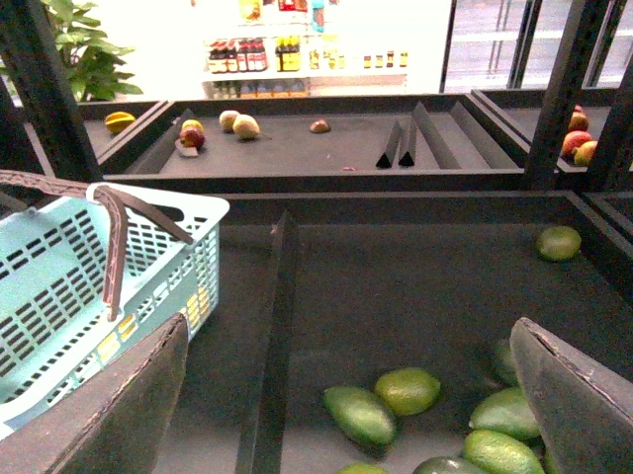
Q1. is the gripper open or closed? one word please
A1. open

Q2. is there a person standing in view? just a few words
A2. no, nobody in view

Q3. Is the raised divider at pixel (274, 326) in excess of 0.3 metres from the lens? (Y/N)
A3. Y

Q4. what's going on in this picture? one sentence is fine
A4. a gripper reaches over a dark produce display with some green fruits or vegetables in it, with a pale green basket on the left and shelves of bottles in the back.

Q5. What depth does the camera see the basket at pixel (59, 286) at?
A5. 0.610 metres

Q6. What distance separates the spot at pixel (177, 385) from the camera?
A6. 0.092 metres

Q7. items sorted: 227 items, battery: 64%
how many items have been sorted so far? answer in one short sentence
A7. 227 items have been sorted so far.

